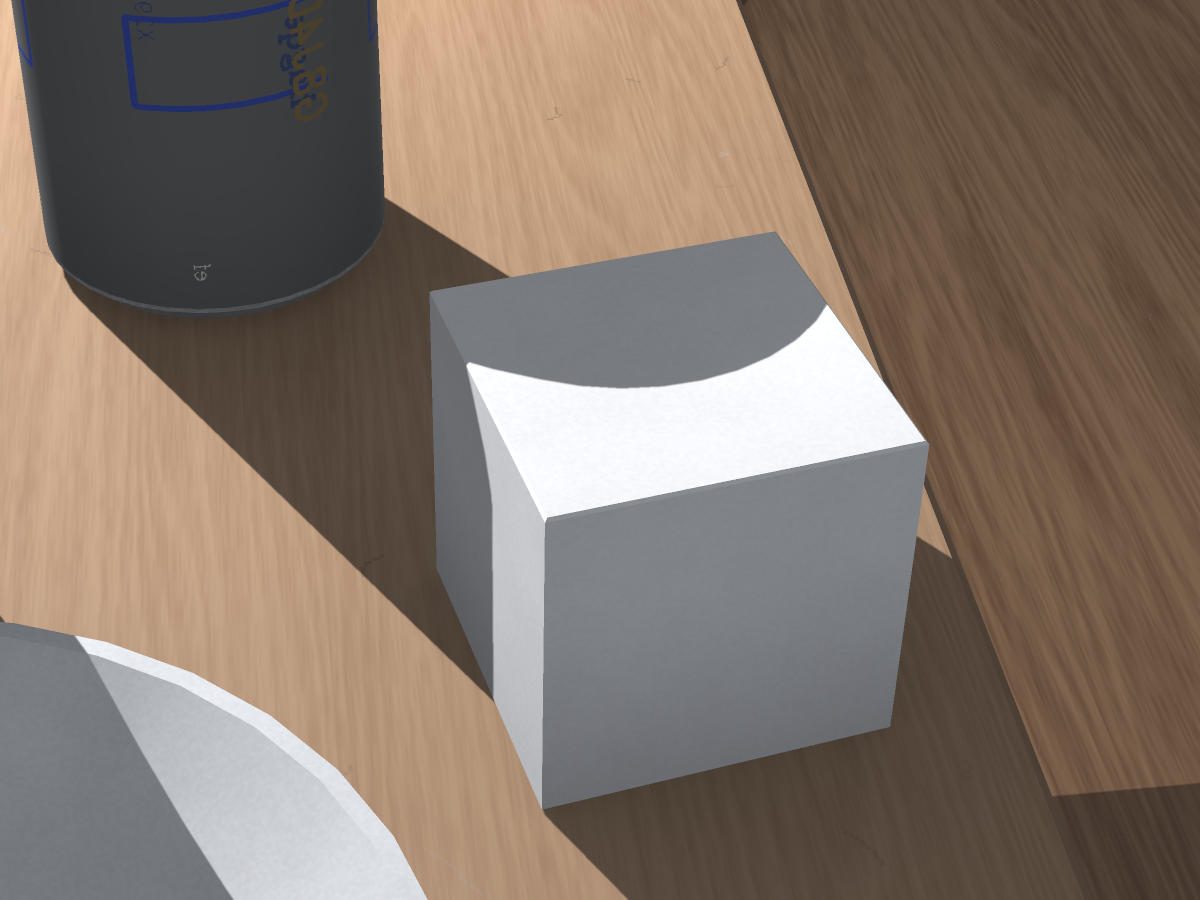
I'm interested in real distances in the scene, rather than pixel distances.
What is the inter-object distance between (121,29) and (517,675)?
0.138 metres

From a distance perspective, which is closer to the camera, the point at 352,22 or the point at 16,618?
the point at 16,618

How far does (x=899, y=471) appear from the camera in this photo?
33.2 centimetres

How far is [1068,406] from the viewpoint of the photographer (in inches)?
78.74

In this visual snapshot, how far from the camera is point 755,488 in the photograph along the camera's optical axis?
0.325 meters

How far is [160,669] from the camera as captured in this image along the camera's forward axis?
1.113 feet

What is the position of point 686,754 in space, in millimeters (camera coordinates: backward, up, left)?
(-354, -45, -13)

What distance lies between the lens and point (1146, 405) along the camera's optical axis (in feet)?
6.573

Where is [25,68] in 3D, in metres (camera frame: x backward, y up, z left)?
(-0.430, 0.069, 0.104)

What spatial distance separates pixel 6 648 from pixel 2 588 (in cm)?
4.5

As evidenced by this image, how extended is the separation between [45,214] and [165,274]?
0.104ft

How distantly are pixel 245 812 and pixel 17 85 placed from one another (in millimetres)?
240

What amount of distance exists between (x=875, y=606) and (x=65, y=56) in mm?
175

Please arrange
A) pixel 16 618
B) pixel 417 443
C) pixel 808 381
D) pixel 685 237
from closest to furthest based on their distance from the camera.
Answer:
1. pixel 808 381
2. pixel 16 618
3. pixel 417 443
4. pixel 685 237

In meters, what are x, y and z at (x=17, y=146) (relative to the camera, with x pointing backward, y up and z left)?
(-0.493, 0.063, 0.121)

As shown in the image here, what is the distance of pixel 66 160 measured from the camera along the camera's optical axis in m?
0.430

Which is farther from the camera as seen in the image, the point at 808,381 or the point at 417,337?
the point at 417,337

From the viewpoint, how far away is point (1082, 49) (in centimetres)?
248.4

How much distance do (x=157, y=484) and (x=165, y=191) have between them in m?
0.055

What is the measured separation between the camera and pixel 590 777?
35.0 centimetres

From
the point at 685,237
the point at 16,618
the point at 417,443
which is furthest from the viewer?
the point at 685,237

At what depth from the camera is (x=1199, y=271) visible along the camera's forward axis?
7.099 ft

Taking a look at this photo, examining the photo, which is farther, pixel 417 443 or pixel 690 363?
pixel 417 443
